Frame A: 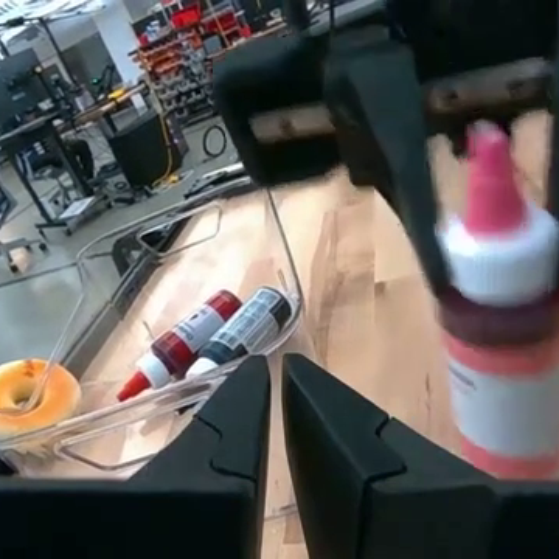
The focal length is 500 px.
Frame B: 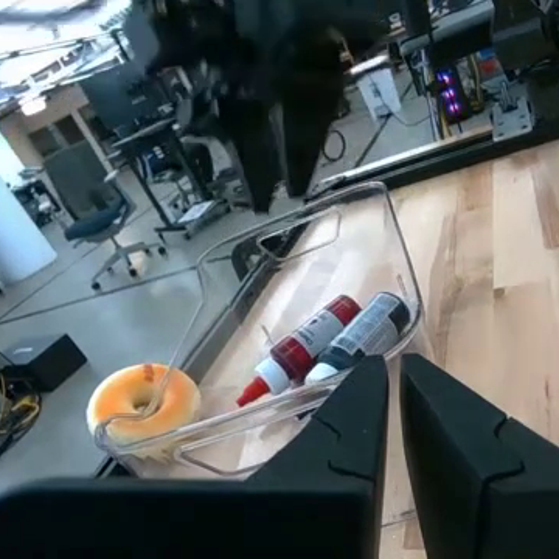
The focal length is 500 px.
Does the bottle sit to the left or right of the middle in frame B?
Right.

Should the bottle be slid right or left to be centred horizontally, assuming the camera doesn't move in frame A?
Left.

